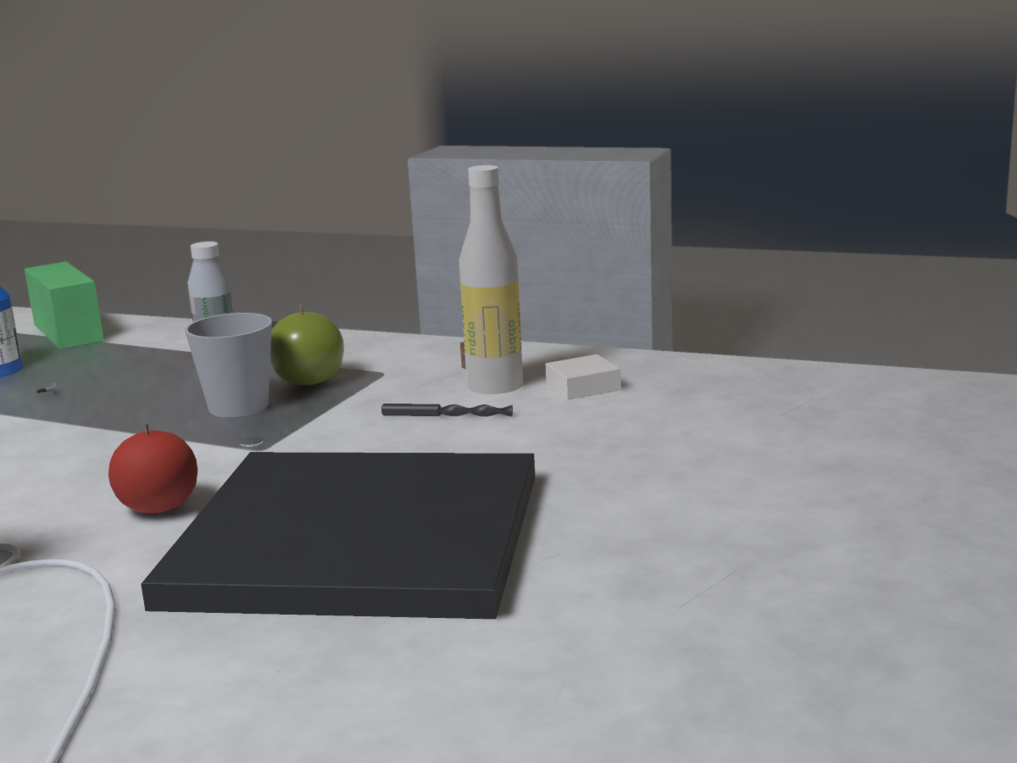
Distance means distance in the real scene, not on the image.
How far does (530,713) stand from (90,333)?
985 millimetres

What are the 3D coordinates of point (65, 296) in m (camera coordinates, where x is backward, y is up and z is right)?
(-1.558, 0.103, -0.534)

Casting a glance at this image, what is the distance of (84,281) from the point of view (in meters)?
1.574

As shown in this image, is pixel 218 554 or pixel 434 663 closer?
pixel 434 663

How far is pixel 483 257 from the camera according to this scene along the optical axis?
1301mm

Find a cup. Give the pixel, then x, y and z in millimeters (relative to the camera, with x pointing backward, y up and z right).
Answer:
(232, 361), at (-1288, 20, -275)

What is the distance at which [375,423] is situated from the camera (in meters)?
1.283

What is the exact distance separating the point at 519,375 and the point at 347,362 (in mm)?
227

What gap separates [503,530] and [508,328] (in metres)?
0.382

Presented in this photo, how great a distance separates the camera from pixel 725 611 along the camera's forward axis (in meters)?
0.900

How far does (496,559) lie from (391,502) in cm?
13.8

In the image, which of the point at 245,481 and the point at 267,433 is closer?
the point at 245,481

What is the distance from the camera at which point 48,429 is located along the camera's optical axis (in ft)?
4.307

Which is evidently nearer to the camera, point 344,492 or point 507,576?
point 507,576

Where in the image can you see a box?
[583, 376]

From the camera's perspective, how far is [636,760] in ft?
2.446

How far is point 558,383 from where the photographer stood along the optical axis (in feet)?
4.381

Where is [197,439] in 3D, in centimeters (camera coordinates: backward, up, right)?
(-126.2, -5.7, -30.3)

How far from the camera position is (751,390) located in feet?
4.328
